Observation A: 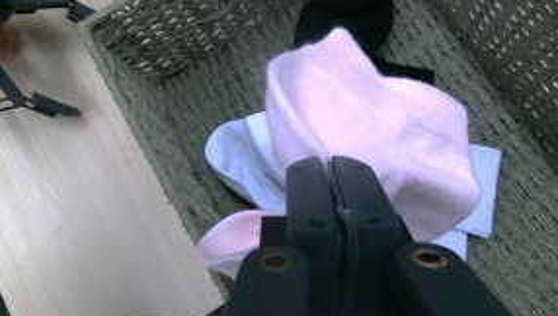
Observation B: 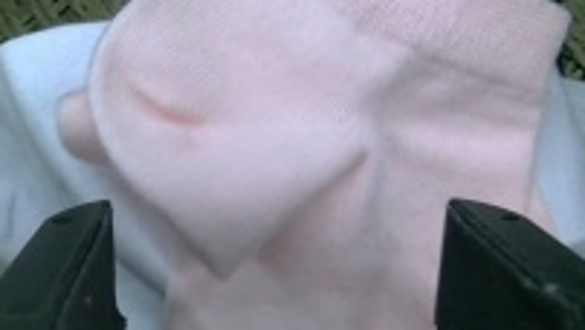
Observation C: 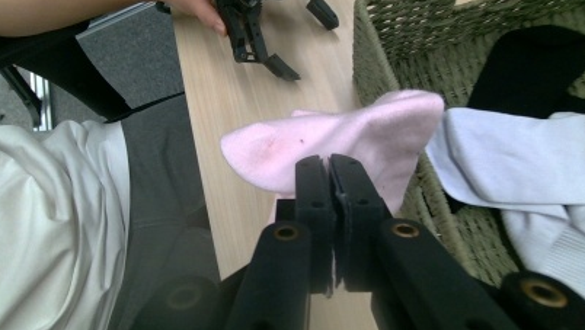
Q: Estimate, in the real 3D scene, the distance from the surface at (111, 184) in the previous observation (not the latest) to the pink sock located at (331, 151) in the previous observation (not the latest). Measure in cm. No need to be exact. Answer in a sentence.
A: My estimate is 5 cm.
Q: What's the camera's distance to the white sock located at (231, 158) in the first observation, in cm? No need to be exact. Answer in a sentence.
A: I'd estimate 34 cm.
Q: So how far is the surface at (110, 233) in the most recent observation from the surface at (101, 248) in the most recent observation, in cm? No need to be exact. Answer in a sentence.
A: My estimate is 2 cm.
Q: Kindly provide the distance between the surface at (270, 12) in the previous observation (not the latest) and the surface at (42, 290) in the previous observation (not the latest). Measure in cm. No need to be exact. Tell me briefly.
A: Estimated: 8 cm.
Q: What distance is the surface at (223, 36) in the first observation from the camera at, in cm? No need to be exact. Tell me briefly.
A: Roughly 36 cm.
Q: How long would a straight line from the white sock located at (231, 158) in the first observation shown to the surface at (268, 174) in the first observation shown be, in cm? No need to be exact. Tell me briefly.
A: ~4 cm
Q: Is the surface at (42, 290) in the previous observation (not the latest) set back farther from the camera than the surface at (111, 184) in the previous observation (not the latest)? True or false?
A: false
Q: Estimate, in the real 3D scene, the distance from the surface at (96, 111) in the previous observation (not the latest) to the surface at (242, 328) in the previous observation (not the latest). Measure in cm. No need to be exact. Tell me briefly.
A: Estimated: 6 cm.
